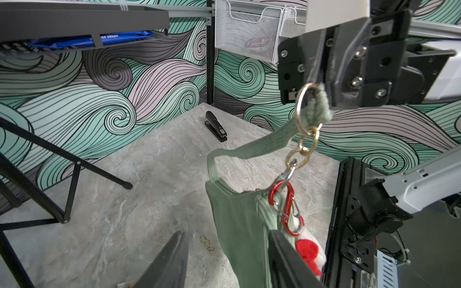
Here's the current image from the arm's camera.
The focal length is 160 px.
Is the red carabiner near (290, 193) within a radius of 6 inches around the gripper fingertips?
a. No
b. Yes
b.
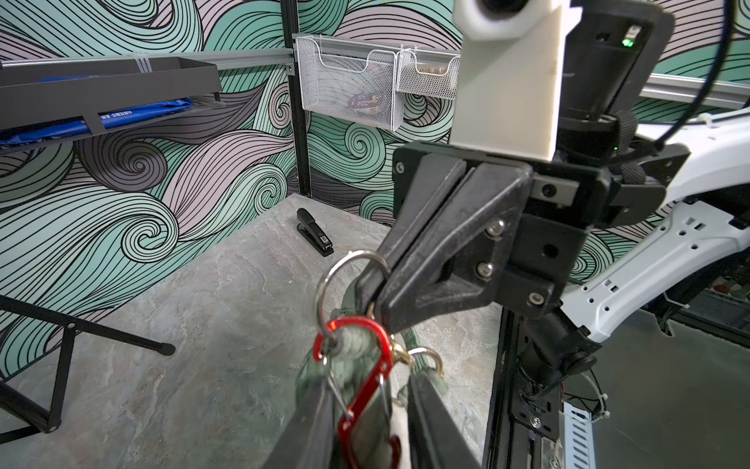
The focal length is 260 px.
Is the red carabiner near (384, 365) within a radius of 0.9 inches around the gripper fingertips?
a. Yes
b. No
a.
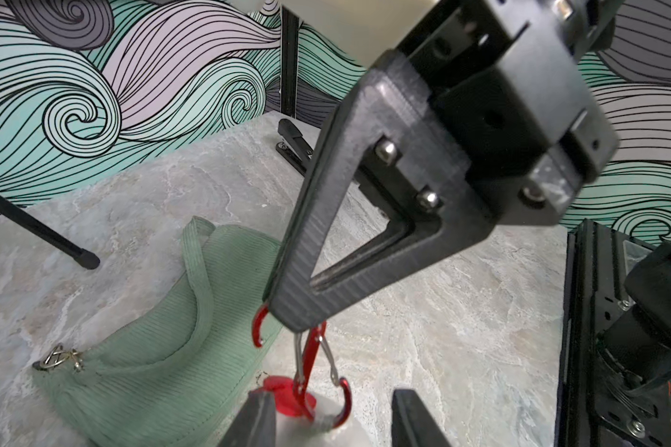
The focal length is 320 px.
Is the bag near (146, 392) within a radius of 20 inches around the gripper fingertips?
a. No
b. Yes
b.
